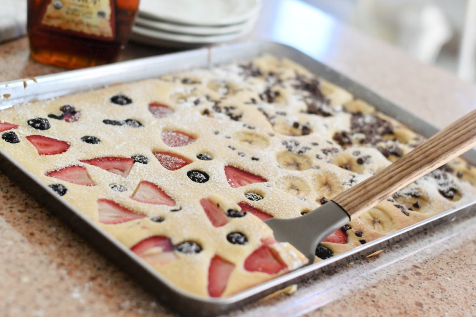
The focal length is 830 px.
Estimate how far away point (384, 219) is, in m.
0.63
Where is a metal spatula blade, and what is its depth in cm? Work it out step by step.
Location: (308, 225)
Edge pixels: (276, 238), (348, 215)
Apparent size = √((348 - 276)² + (238 - 215)²) = 76 px
Actual size ≈ 5.2 cm
Distance from the camera = focal length × actual size / apparent size = 830 × 5.2 / 76 = 56.8 cm
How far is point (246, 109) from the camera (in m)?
0.72
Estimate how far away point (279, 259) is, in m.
0.54
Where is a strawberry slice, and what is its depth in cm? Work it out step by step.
Location: (112, 164)
Edge pixels: (79, 160), (132, 167)
Apparent size = √((132 - 79)² + (167 - 160)²) = 53 px
Actual size ≈ 3.9 cm
Distance from the camera = focal length × actual size / apparent size = 830 × 3.9 / 53 = 61.1 cm
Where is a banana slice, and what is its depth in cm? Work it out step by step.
Location: (252, 139)
Edge pixels: (234, 135), (269, 144)
Apparent size = √((269 - 234)² + (144 - 135)²) = 36 px
Actual size ≈ 2.9 cm
Distance from the camera = focal length × actual size / apparent size = 830 × 2.9 / 36 = 66.9 cm
